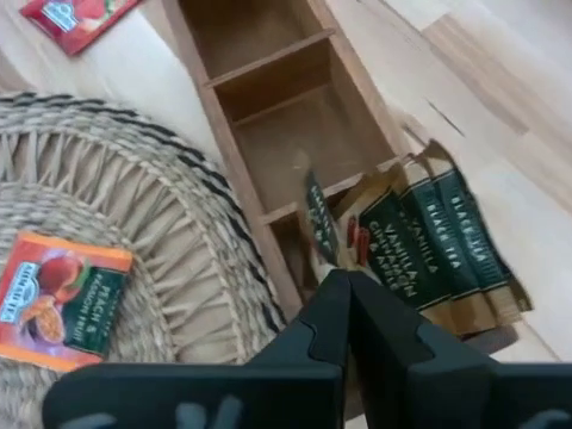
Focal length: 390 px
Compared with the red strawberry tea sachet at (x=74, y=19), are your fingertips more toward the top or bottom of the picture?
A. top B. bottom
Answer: B
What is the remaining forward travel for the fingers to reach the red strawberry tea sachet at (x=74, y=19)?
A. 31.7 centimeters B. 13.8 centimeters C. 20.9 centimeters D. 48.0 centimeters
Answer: C
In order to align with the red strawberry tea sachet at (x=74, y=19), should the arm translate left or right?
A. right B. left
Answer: B
